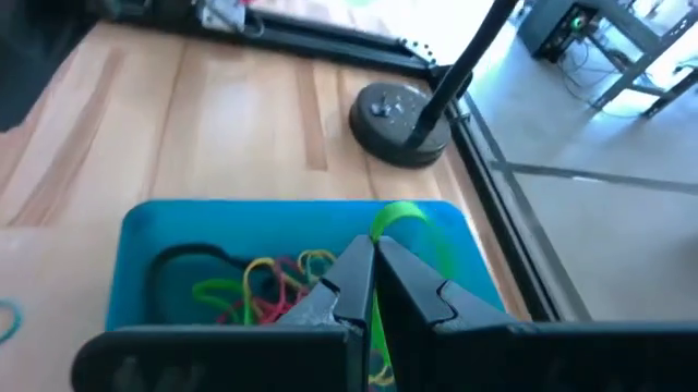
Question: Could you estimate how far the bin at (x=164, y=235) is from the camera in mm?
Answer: 251

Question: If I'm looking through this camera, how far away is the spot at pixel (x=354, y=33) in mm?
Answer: 542

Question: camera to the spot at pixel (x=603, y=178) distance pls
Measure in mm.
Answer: 2210

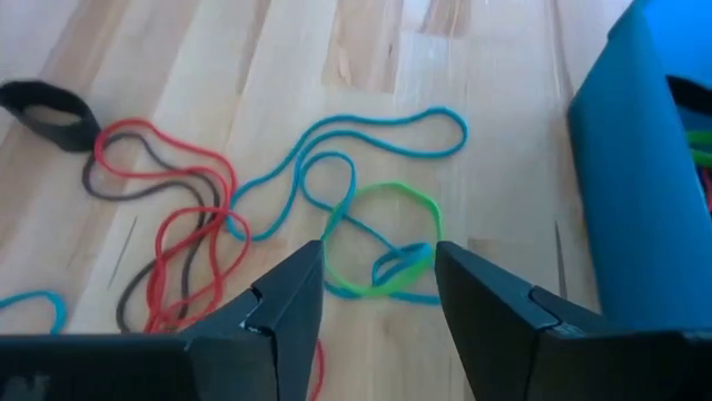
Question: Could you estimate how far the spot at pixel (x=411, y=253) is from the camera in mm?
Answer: 173

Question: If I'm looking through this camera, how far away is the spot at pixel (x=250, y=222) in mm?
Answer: 180

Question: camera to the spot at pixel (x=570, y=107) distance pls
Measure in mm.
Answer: 203

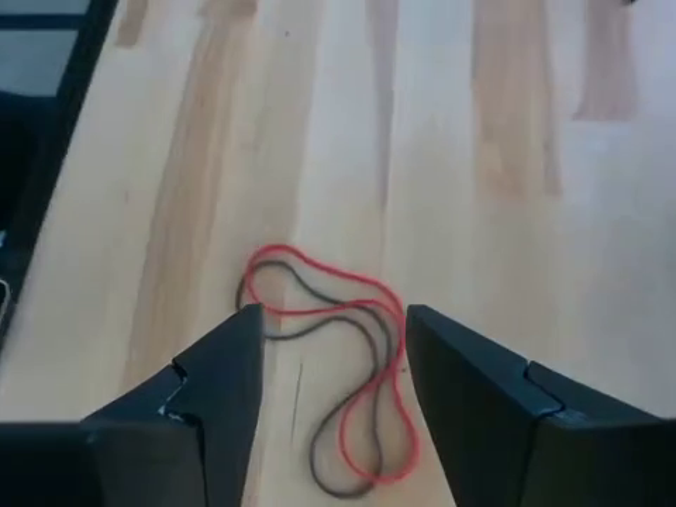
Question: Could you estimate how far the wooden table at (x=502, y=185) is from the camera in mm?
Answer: 243

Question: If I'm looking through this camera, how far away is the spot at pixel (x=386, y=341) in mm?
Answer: 216

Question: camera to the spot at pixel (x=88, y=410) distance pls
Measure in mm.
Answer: 207

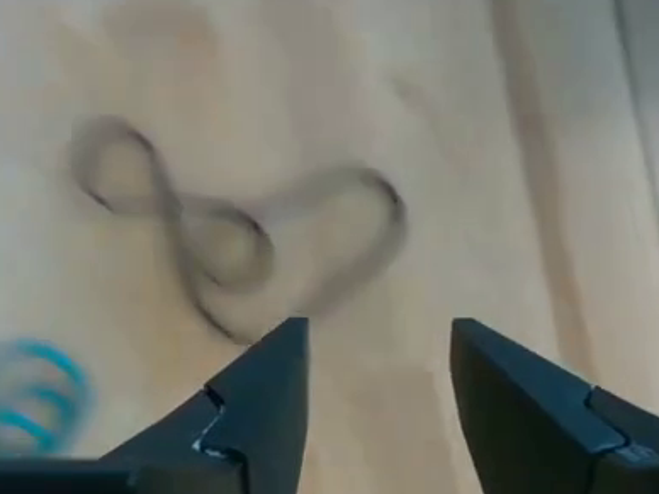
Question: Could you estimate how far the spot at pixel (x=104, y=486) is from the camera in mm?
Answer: 34

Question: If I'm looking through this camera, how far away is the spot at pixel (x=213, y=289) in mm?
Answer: 172

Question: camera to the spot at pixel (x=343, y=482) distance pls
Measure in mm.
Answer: 175

